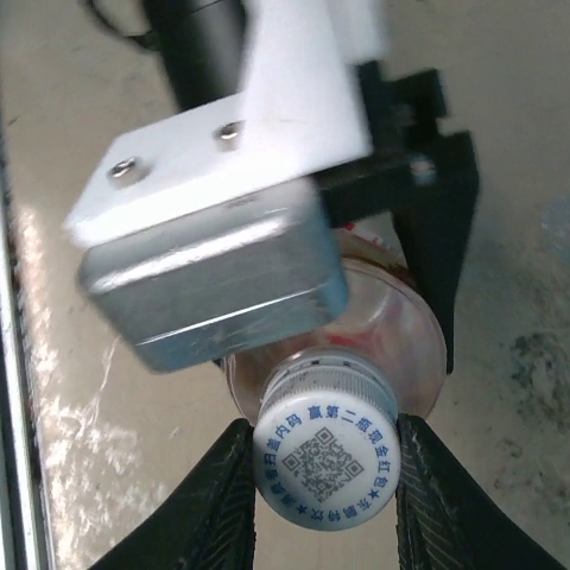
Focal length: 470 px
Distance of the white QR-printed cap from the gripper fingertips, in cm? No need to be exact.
1 centimetre

